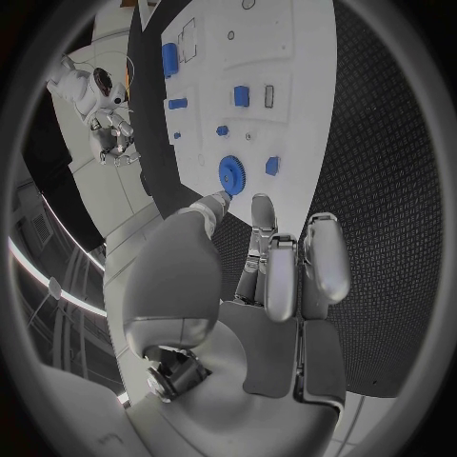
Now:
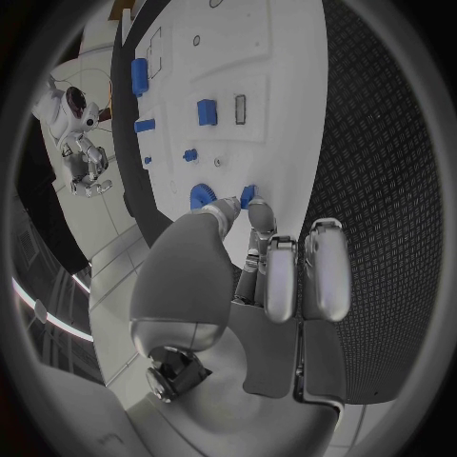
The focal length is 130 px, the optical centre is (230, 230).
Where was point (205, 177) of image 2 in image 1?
[234, 149]
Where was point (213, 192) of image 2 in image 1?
[241, 163]
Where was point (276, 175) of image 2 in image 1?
[295, 149]
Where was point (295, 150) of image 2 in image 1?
[310, 131]
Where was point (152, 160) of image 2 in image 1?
[181, 135]
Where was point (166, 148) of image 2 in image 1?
[197, 124]
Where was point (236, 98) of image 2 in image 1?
[266, 87]
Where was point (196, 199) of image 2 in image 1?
[226, 167]
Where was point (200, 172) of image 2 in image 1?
[230, 145]
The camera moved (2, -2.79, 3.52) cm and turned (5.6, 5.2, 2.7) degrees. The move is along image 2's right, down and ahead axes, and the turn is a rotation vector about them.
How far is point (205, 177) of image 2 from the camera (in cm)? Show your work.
Match in image 1: (234, 149)
Lens distortion: too large to triangulate
Depth ≈ 18.4 cm
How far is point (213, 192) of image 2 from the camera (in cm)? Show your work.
Match in image 1: (241, 163)
Lens distortion: too large to triangulate
Depth ≈ 18.4 cm
